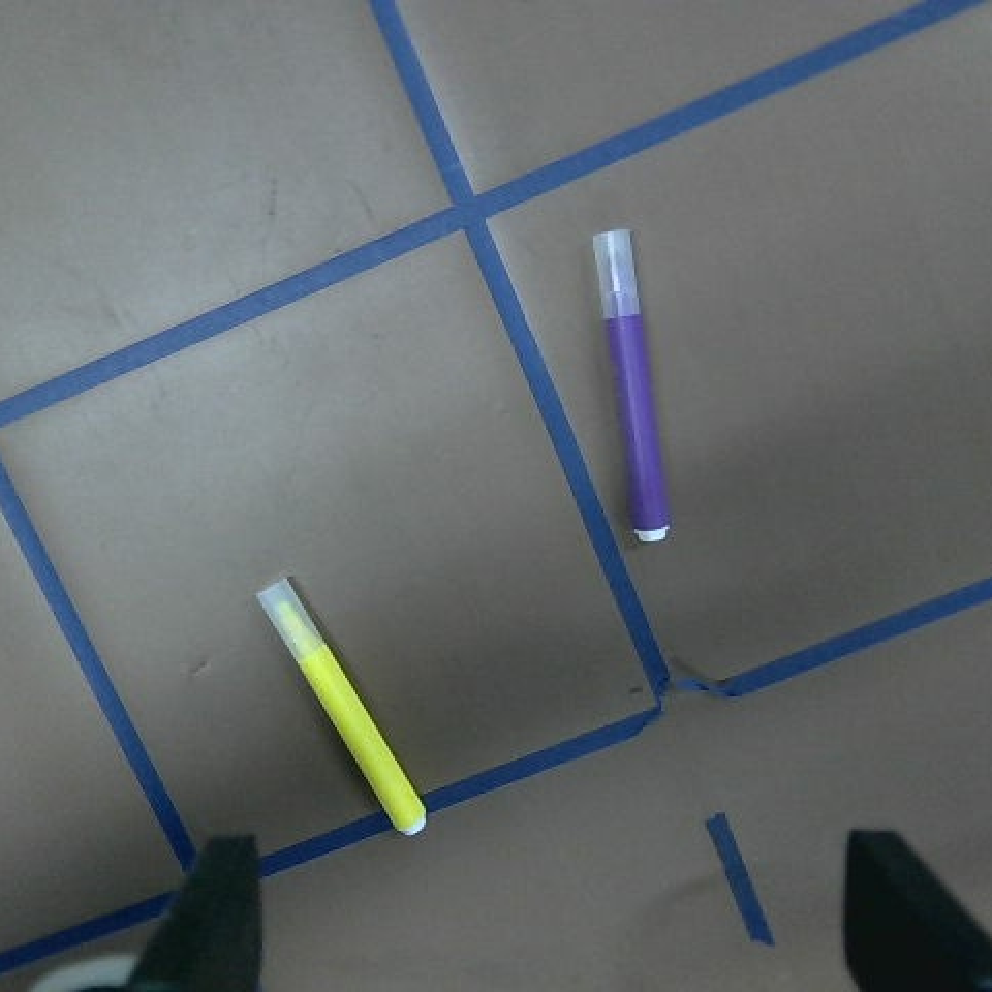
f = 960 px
Q: Give the straight-line distance between the purple white-capped pen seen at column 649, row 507 and the tool tip. Use mm.
A: 269mm
